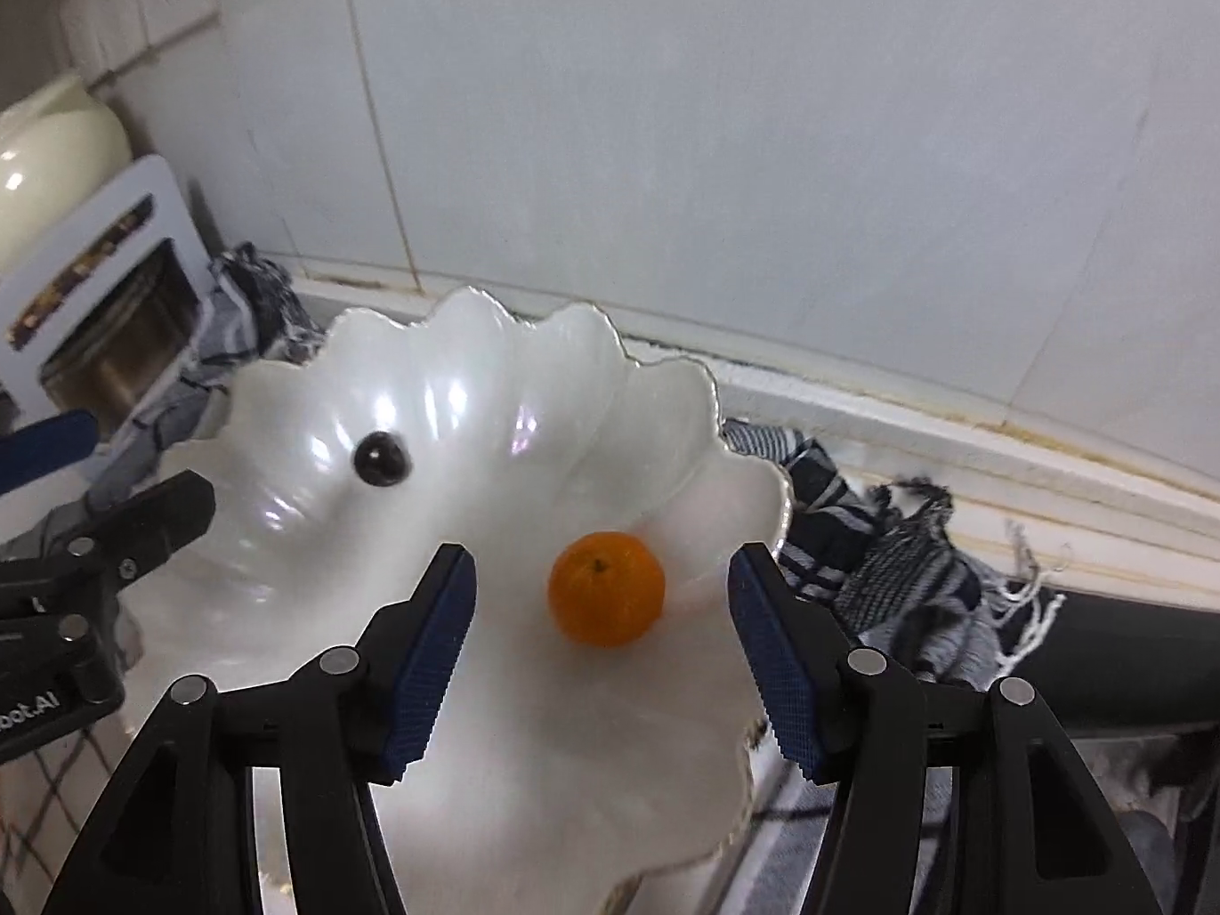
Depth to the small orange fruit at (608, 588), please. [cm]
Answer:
It's about 19.7 centimetres away.
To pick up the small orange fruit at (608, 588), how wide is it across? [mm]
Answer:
My estimate is 47 millimetres.
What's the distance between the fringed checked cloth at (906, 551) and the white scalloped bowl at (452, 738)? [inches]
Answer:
About 8.1 inches apart.
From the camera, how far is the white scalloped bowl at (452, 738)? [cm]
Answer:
The camera is 18.8 centimetres from the white scalloped bowl at (452, 738).
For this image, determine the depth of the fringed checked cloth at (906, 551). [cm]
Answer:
20.6 centimetres from the camera.
